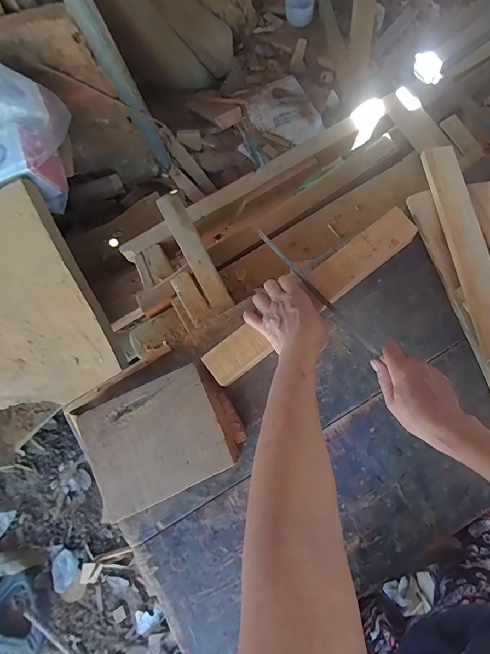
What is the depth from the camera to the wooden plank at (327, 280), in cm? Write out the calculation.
Opposite edges: (211, 374), (407, 219)
True size across the line of sight: about 33.8 cm
Size in pixels = sqrt((407 - 211)^2 + (374 - 219)^2) = 250 px
Focal length: about 370 px
Distance = focal length * true size / size in pixels = 370 * 33.8 / 250 = 50.0 cm
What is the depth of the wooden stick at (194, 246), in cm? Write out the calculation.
Opposite edges: (165, 195), (223, 311)
True size across the line of sight: about 20.5 cm
Size in pixels = sqrt((223 - 165)^2 + (311 - 195)^2) = 130 px
Distance = focal length * true size / size in pixels = 370 * 20.5 / 130 = 58.3 cm
